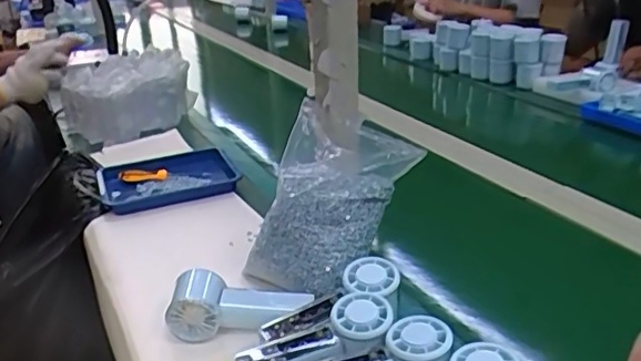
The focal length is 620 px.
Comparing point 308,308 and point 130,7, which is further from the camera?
point 130,7

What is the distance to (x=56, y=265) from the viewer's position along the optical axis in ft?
3.00

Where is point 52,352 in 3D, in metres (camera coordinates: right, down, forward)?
(-0.400, 0.258, 0.934)

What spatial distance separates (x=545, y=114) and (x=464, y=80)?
0.23 metres

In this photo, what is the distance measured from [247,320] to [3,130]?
1.12m

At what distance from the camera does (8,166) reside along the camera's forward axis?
1.47 metres

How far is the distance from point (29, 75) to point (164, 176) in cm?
44.1

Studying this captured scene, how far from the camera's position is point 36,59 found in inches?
48.03

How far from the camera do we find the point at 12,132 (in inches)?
58.74

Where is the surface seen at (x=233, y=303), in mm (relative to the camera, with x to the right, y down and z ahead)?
(-90, 128, 647)

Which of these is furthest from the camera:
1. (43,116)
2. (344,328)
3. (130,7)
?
(130,7)

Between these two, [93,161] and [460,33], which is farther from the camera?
[460,33]

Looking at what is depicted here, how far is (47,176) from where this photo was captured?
3.767 feet

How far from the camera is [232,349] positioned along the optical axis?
2.045 feet

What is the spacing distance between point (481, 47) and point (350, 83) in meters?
0.79

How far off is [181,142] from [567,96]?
0.75 meters

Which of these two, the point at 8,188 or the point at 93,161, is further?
the point at 8,188

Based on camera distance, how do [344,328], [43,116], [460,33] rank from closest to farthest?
1. [344,328]
2. [460,33]
3. [43,116]

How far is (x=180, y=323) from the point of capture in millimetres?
633

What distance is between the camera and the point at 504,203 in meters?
1.01

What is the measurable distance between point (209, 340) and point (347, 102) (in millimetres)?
286

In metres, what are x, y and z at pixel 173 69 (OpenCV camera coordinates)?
(-0.282, -0.214, 1.200)

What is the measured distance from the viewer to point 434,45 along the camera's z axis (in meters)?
1.52
